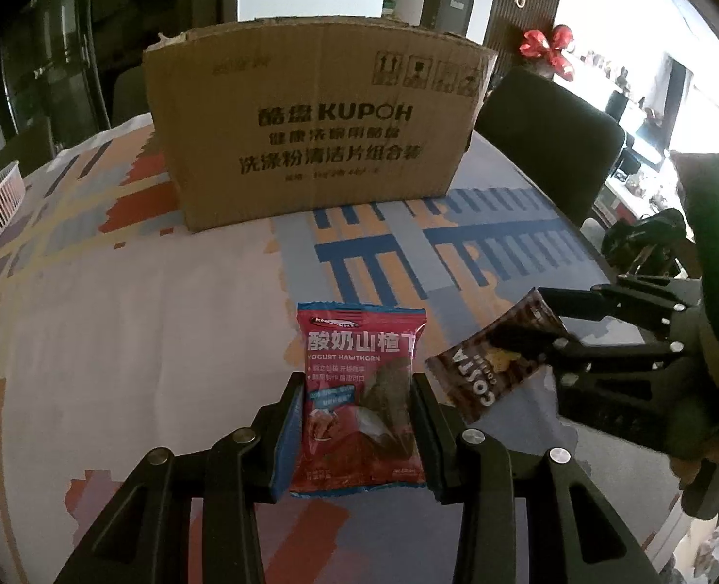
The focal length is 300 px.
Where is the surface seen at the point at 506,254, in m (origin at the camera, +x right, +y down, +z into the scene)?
(0.126, -0.033, 0.233)

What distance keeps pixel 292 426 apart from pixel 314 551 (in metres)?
0.081

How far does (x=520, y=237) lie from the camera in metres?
0.251

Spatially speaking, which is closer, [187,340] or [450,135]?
[187,340]

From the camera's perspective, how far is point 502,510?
0.046 meters

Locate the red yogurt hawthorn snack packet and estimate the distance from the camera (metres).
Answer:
(358,397), 0.108 metres

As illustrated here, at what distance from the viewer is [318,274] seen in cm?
19.9

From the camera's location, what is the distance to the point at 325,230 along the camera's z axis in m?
0.225

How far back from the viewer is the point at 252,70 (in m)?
0.126

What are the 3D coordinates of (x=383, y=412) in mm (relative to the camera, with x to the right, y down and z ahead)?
(9, 46, 107)

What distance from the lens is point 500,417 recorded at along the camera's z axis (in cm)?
15.0

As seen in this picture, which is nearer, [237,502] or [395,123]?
[237,502]

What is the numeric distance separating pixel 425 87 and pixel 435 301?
149 mm

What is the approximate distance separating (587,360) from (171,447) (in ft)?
0.683

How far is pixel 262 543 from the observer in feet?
0.326

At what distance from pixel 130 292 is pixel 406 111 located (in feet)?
0.777

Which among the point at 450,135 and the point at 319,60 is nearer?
the point at 319,60

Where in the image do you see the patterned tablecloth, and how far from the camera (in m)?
(119,325), 0.157 m

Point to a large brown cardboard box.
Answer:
(313, 125)

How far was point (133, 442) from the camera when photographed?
0.382 ft
